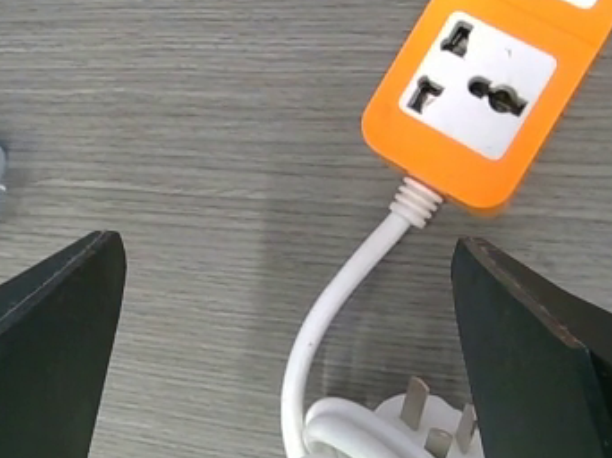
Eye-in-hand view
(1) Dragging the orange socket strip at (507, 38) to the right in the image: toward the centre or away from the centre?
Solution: Away from the centre.
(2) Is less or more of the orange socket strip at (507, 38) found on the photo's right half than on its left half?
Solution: More.
